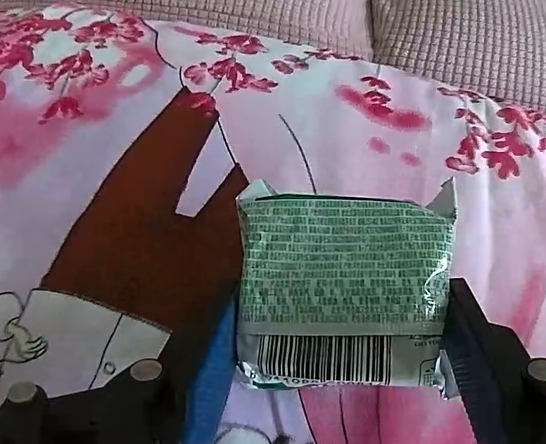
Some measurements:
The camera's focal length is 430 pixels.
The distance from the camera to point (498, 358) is 78mm.
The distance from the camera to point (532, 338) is 158mm.
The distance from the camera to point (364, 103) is 214mm.
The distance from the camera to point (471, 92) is 239mm.
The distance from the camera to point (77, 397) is 79mm.
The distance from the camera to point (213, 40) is 232mm.
